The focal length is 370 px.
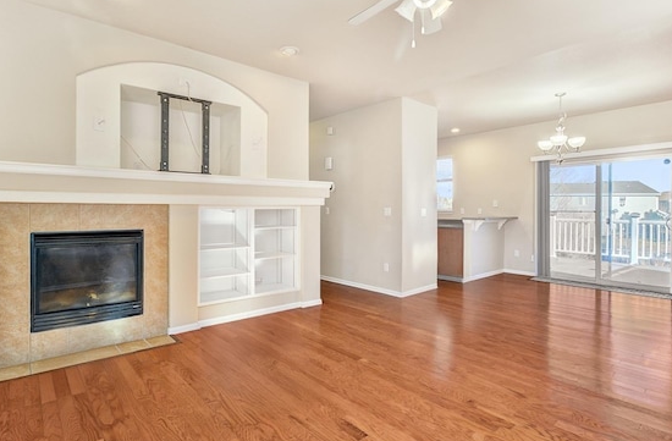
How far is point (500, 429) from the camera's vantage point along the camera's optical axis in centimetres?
198

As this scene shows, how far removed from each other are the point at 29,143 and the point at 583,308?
5.81m

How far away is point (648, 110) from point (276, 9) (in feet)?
18.5

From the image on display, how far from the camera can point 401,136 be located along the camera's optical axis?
5.05m

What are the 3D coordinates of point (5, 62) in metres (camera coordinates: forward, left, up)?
(2.72, 2.46, 1.17)

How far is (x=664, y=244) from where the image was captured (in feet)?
17.8

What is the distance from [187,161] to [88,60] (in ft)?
3.84

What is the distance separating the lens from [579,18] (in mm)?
2990

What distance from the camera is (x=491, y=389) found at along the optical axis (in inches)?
96.1

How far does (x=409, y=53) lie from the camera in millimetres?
3644

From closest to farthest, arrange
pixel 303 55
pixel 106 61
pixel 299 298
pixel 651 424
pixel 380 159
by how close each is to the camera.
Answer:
pixel 651 424, pixel 106 61, pixel 303 55, pixel 299 298, pixel 380 159

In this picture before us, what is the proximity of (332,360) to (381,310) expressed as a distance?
1580 millimetres

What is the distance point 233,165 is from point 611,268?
595 centimetres

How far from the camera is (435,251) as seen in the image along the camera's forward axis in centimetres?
565

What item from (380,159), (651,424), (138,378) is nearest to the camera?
(651,424)

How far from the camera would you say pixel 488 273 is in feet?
22.3

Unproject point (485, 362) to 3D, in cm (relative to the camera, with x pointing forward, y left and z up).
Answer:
(288, -116, -110)

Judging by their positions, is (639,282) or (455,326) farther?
(639,282)

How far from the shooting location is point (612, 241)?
590 cm

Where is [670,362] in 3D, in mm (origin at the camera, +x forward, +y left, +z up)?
(2891, -2578, -1095)

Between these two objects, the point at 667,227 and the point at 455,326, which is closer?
the point at 455,326

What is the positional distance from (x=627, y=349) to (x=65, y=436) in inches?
159

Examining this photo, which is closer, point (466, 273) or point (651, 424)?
point (651, 424)
